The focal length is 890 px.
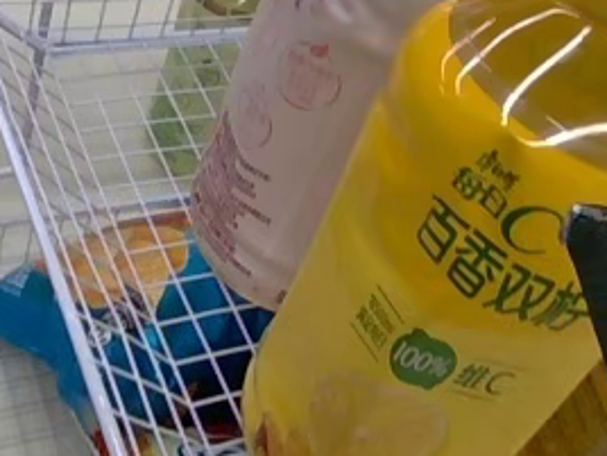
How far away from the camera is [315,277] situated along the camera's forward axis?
7.83 inches

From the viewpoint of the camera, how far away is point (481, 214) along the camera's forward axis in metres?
0.15

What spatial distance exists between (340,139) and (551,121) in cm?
8.4

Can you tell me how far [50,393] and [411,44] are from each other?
0.891 feet

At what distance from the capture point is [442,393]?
0.18m

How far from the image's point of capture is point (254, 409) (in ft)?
0.76

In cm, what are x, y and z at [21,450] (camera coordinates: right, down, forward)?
(-11.5, 9.0, 35.8)

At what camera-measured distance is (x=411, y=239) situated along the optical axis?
16.5 cm

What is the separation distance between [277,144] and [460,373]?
8.5cm

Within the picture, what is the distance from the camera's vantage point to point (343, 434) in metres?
0.20

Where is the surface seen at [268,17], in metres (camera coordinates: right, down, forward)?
(-0.009, -0.054, 0.226)

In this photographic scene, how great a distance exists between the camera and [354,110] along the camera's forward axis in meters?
0.21

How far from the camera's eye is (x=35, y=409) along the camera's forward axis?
37.1cm

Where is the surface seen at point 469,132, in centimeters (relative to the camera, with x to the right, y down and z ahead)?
(2.7, -1.6, 14.9)

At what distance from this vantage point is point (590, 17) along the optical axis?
0.15 meters

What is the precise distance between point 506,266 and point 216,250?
0.12 metres
